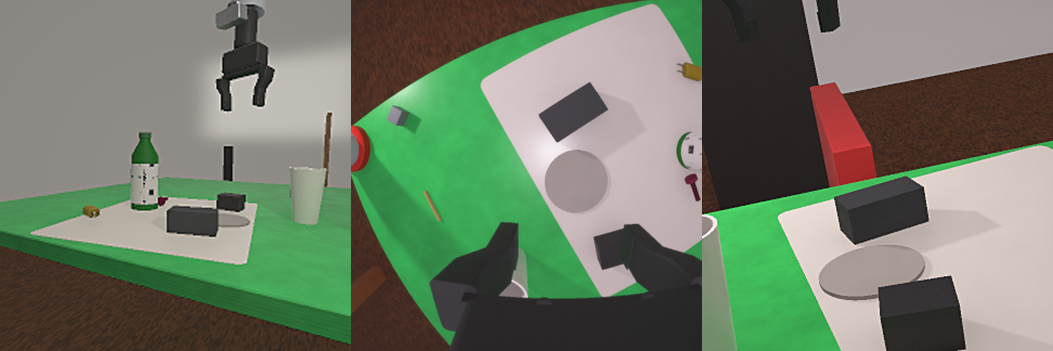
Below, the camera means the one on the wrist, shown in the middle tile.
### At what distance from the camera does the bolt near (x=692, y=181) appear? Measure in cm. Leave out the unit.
31.0

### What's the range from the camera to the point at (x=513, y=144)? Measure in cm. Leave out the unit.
34.6

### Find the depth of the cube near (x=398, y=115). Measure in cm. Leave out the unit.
32.7

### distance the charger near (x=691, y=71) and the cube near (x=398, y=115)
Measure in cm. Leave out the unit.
49.0

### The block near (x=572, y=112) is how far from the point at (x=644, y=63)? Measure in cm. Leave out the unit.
16.3

